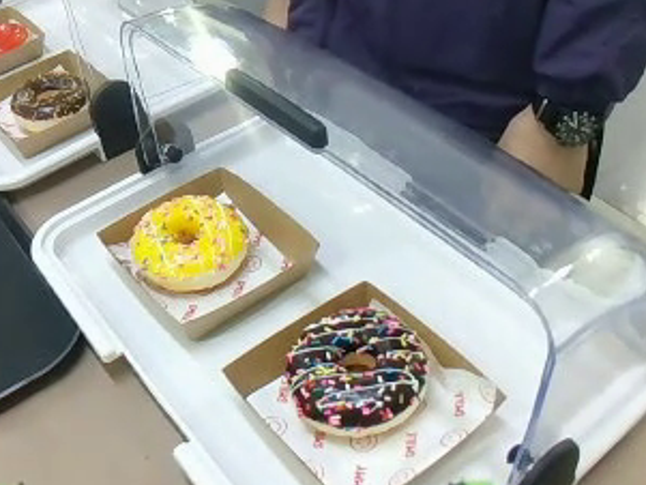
Tell me: the surface at <368, 385> or the surface at <265, 307>, which is nearer the camera?
surface at <368, 385>
Tell me: the surface at <569, 297> or the surface at <215, 441>, which is nearer the camera?
surface at <569, 297>
Tell me: the surface at <54, 428> or the surface at <372, 447>, which is nearer the camera?
surface at <372, 447>
Estimate the real-world distance between the surface at <357, 327> and the surface at <372, 447>. (in mm)
83
Please verify whether the lens is less than 200 mm from the surface at <357, 327>.
No
If you measured straight from the surface at <368, 385> to the surface at <215, 441> with a ruler, what would you get? (in mm)
105
